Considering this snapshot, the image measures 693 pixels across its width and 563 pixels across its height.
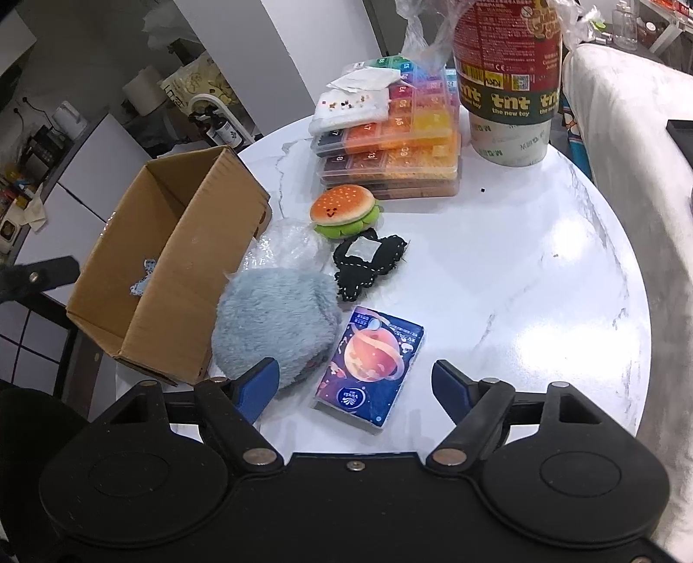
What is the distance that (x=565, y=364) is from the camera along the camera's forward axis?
186mm

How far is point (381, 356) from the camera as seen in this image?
20.9 centimetres

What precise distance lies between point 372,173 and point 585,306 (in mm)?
206

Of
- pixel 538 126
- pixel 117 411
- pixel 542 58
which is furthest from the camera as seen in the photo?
pixel 538 126

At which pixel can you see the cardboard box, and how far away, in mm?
(173, 260), 221 mm

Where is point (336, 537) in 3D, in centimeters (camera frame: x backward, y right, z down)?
(-3.8, -0.3, 3.8)

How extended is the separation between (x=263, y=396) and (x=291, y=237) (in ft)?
0.47

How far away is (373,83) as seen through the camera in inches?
11.30

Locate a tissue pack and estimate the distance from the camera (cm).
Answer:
(370, 368), 20.7 cm

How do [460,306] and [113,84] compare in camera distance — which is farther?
[113,84]

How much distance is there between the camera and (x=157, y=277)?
0.21 metres

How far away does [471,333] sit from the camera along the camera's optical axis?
0.722 ft

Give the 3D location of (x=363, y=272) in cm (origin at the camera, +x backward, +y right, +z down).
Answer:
(-24.7, 0.6, -1.1)

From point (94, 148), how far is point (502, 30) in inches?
72.17

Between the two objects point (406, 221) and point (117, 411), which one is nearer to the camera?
point (117, 411)

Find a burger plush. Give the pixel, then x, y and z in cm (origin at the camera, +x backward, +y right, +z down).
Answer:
(344, 210), at (-26.2, -0.9, -6.3)

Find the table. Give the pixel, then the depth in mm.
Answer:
(520, 282), 224 mm

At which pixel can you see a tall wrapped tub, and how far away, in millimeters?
(509,87), 198 millimeters

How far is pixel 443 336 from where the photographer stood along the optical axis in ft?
0.74

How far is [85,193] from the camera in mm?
1147

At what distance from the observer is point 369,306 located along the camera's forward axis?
0.26 m

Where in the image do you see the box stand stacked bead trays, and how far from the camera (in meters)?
(390, 147), 0.264 meters

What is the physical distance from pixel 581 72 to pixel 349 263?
3.702 feet
